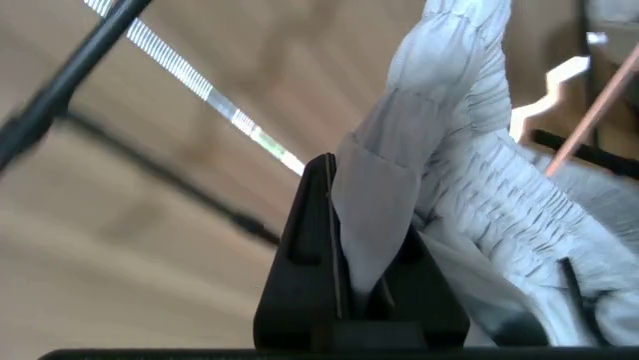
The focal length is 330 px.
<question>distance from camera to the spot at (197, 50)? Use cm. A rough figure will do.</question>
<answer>61 cm.</answer>
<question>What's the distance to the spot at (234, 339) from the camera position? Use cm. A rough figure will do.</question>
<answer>110 cm.</answer>
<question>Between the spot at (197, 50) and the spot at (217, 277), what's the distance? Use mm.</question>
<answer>596 mm.</answer>
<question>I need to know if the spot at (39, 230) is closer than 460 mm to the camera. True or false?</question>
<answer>False.</answer>
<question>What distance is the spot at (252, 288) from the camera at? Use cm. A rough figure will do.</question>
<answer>102 cm.</answer>
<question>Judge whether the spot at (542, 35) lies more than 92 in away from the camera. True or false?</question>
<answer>False.</answer>
